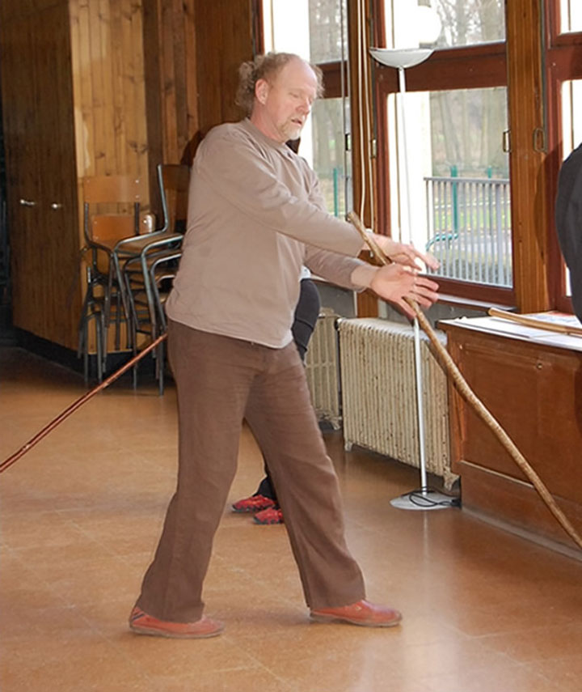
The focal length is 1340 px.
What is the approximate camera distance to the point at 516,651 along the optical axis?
11.7ft

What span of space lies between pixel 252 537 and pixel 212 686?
1430mm

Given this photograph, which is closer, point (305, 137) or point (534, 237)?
point (534, 237)

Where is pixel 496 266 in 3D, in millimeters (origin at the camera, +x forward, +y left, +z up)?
(5516, -849, 327)

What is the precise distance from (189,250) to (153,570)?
89 cm

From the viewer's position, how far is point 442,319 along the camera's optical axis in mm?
5879

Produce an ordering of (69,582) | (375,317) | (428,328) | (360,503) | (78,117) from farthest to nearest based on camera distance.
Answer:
(78,117)
(375,317)
(360,503)
(69,582)
(428,328)

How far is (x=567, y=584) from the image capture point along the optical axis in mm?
4133

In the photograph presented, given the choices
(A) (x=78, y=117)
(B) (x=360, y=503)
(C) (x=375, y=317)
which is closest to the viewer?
(B) (x=360, y=503)

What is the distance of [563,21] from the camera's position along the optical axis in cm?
486

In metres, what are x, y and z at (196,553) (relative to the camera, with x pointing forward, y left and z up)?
(3.65, 0.26, -0.56)

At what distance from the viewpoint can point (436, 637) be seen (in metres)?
3.71

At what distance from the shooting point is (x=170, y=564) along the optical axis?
365 cm

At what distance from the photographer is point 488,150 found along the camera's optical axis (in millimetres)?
5492

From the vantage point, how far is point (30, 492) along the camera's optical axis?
5.56 meters

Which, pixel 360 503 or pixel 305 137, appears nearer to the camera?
pixel 360 503

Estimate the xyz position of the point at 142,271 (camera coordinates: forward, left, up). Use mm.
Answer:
(7902, 877, 440)

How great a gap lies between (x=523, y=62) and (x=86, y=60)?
421 centimetres

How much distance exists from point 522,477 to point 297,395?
1.29 m

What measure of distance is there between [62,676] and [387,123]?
11.4 feet

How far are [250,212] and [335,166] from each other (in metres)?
3.48

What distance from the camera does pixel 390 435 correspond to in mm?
5746
